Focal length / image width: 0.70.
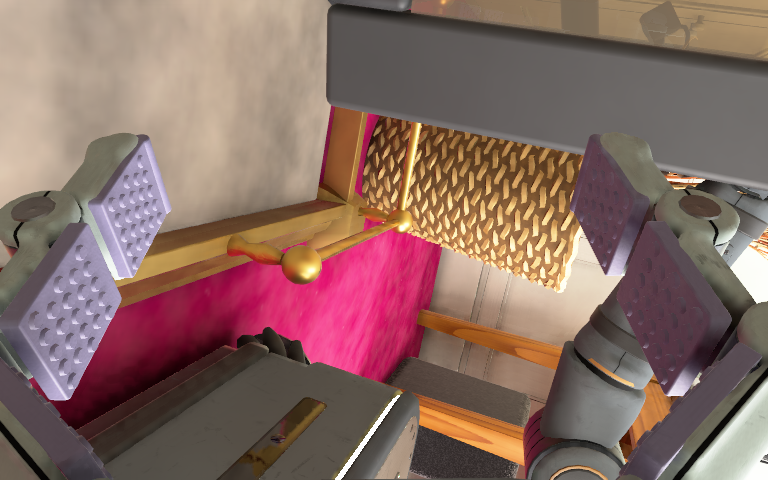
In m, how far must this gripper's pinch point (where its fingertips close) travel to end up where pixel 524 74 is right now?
0.119

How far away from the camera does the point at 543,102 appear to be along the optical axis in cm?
22.9

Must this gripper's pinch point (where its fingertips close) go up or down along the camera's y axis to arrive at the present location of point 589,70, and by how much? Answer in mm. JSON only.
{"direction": "up", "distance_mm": 50}

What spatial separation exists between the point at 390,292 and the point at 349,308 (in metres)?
0.283

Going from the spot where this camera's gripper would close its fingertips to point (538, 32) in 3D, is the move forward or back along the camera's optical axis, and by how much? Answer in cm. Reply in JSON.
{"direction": "forward", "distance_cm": 8.1}

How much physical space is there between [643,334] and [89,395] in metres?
0.479

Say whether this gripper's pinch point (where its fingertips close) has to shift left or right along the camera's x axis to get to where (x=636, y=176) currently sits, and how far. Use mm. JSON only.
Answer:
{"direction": "right", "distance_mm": 58}

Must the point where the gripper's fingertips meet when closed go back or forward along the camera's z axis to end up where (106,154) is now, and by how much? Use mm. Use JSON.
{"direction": "back", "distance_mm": 18}

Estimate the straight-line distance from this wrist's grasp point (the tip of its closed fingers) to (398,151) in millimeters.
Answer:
786

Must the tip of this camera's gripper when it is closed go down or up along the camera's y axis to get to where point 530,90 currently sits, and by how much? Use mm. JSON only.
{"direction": "up", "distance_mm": 45}

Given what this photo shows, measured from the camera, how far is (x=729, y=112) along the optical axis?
0.205m

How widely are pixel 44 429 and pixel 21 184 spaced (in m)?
0.318

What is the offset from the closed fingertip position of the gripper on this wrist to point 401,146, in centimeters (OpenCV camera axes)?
(3.3, -14.0, 77.4)

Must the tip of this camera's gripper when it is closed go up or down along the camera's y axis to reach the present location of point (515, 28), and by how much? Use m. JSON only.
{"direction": "up", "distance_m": 0.069}

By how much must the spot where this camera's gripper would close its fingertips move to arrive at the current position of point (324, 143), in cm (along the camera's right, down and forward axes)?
(-7.5, -10.9, 57.5)

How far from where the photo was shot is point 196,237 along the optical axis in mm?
490

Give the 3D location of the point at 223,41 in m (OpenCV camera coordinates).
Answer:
(-0.140, -0.173, 0.472)

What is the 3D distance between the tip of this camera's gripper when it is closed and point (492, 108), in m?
0.119

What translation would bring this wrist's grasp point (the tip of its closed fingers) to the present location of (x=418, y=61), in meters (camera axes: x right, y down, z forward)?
(0.019, -0.061, 0.102)

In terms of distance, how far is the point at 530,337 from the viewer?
1.807 meters
